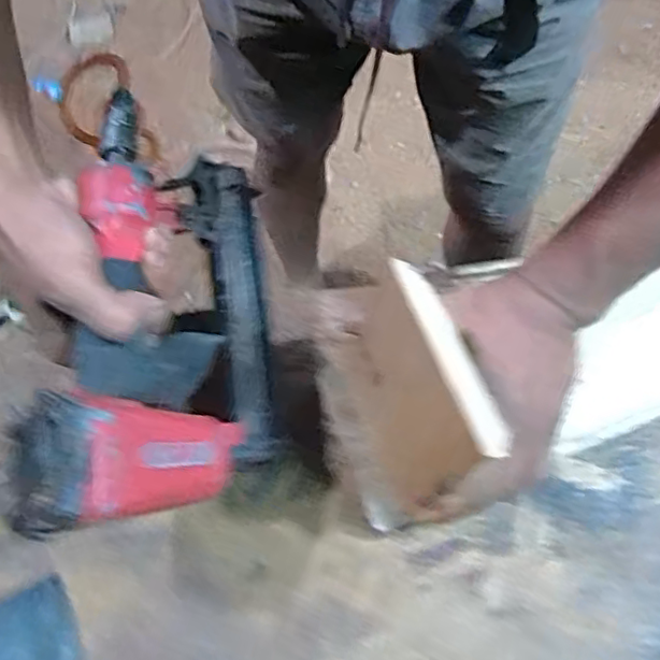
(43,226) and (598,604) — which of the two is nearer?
(43,226)

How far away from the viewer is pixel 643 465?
47.9 centimetres

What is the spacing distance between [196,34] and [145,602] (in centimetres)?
139.5

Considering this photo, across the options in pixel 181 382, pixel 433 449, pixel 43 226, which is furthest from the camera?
pixel 433 449

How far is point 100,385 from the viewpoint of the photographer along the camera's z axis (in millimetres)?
334

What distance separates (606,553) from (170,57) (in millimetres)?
1417

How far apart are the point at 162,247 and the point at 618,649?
0.378 metres

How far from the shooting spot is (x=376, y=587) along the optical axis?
0.427m

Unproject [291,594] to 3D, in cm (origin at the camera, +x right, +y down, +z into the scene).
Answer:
(-2.5, 16.4, 41.8)

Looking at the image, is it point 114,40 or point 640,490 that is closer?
point 640,490

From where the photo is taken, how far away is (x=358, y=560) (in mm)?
432

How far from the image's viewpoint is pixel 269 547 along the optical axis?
1.397 feet

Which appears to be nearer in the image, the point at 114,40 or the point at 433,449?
the point at 433,449

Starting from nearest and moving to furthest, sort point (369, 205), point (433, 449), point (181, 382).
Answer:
point (181, 382) < point (433, 449) < point (369, 205)

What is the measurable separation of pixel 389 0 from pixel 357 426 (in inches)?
13.70

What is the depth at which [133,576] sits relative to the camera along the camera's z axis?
41.6 cm

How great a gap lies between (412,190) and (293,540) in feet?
3.290

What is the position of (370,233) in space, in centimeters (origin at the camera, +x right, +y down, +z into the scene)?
(8.2, -20.3, 131.0)

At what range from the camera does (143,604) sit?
0.411 metres

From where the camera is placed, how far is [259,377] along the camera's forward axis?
41.0 cm

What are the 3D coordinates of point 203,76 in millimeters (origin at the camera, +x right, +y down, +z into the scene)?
(-302, -606, 1453)

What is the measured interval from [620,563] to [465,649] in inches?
4.81

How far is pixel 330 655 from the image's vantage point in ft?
1.341
